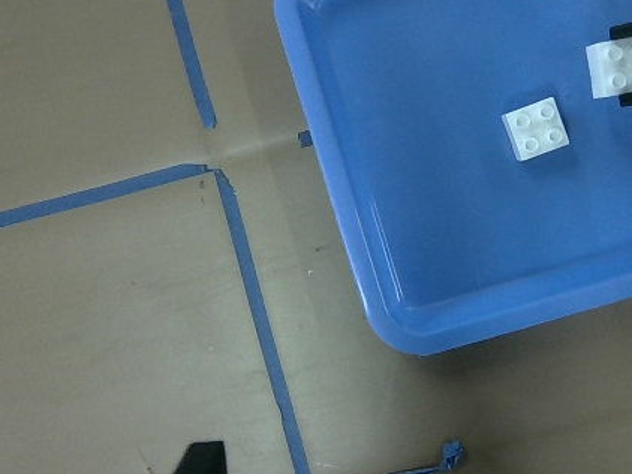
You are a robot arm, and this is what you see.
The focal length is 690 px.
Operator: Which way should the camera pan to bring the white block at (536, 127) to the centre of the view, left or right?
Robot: right
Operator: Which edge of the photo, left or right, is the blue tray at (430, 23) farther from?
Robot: left
